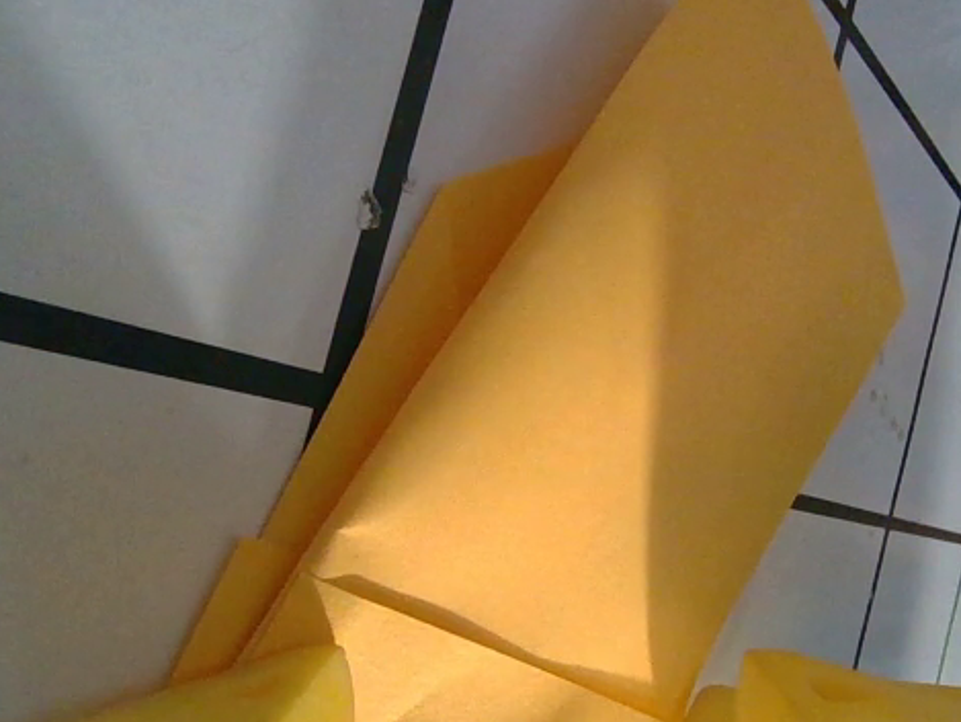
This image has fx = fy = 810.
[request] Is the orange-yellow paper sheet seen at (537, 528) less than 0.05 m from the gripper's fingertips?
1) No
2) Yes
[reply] 2
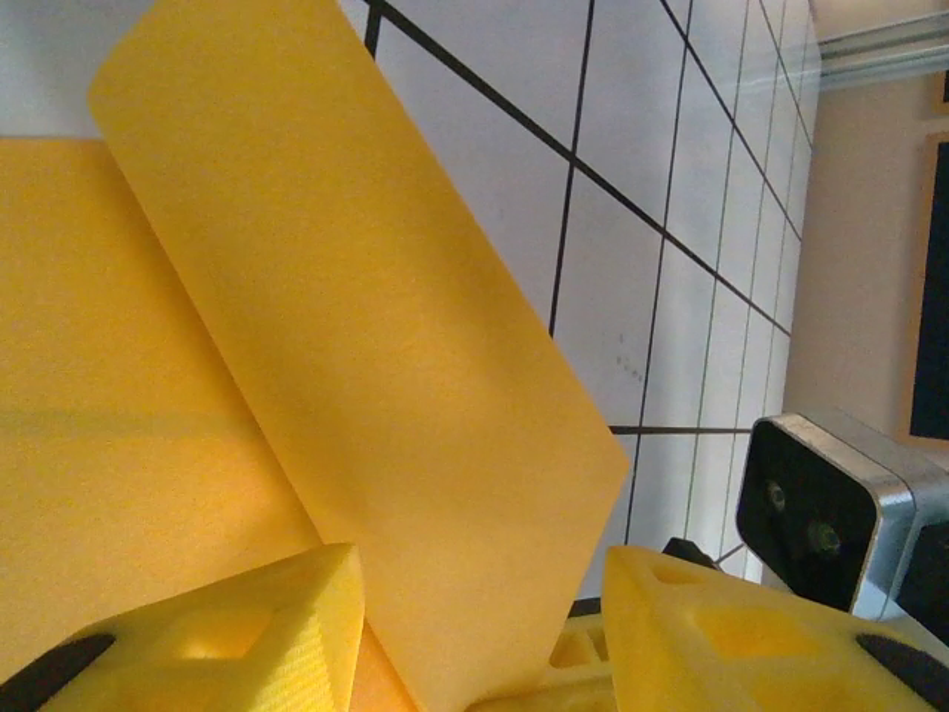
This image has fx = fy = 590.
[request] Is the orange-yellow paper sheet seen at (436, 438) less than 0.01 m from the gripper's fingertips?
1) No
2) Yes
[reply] 1
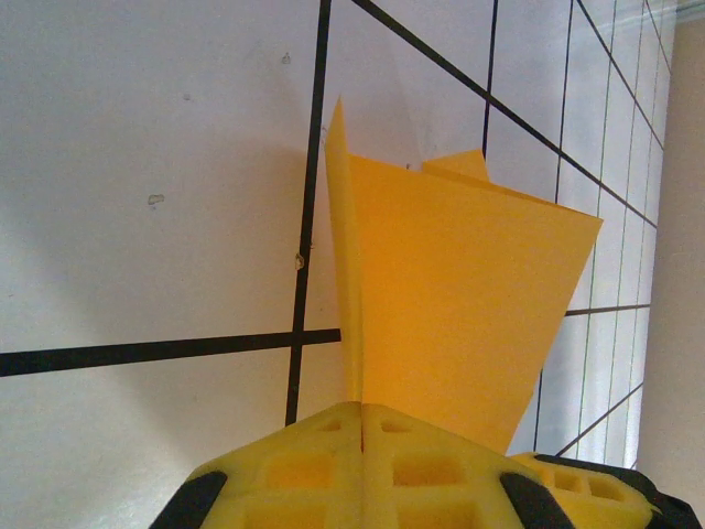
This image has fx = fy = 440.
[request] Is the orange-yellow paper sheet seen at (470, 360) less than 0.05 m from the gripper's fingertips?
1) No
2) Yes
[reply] 1
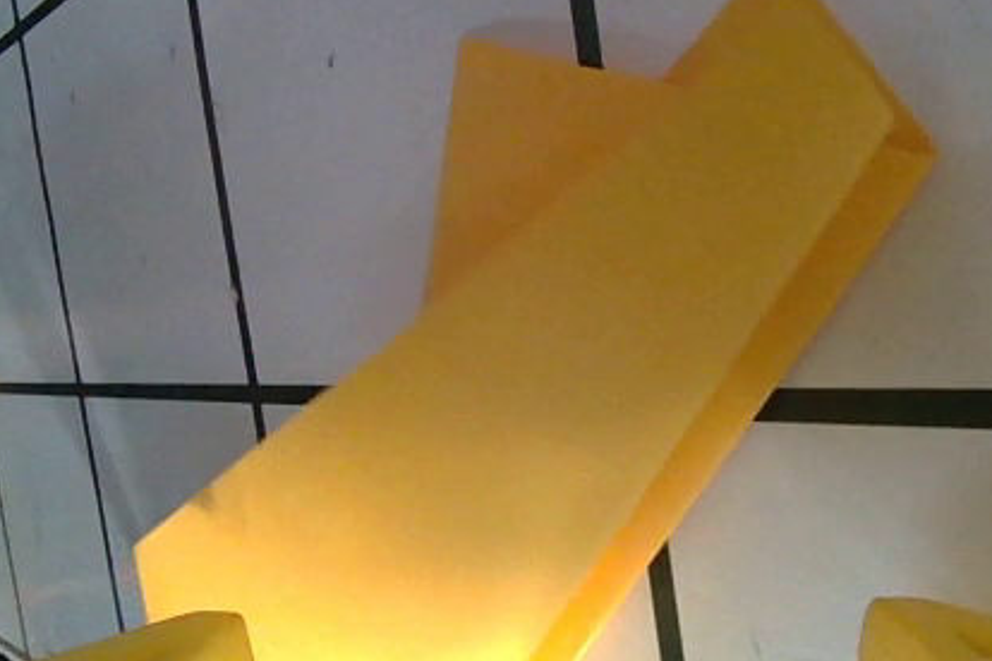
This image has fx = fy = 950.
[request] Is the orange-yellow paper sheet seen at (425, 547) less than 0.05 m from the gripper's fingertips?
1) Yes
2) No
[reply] 1
